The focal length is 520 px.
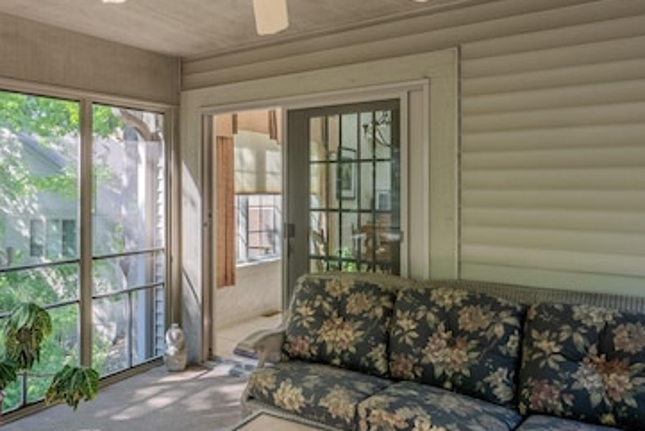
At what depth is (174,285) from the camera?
14.9 feet

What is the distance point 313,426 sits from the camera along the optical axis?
91.6 inches

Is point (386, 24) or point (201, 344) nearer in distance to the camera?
point (386, 24)

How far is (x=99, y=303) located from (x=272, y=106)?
2.07 m

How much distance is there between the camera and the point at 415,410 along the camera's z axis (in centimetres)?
259

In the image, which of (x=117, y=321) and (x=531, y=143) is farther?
(x=117, y=321)

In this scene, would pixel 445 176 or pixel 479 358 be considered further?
pixel 445 176

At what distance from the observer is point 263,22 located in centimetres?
201

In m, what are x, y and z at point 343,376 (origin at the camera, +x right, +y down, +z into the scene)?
(0.09, 0.89, 3.00)

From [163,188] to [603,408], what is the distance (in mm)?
3425

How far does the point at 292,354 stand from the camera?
3.30 metres

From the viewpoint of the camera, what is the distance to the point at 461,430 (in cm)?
245

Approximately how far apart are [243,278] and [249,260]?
1.11 feet

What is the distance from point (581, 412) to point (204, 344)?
9.50ft

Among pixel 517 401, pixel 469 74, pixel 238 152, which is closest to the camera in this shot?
pixel 517 401

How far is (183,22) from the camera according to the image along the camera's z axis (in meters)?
3.43

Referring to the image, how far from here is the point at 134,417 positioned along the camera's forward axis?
11.1 ft

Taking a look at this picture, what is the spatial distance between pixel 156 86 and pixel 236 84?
0.71m

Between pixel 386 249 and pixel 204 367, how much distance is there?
1.93 metres

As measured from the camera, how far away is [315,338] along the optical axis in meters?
3.27

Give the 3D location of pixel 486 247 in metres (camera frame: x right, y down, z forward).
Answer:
(0.96, 0.19, 3.39)

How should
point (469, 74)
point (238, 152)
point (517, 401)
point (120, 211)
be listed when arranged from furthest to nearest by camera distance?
point (238, 152), point (120, 211), point (469, 74), point (517, 401)

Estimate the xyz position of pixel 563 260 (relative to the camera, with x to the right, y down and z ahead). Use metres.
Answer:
(1.31, 0.24, 3.20)
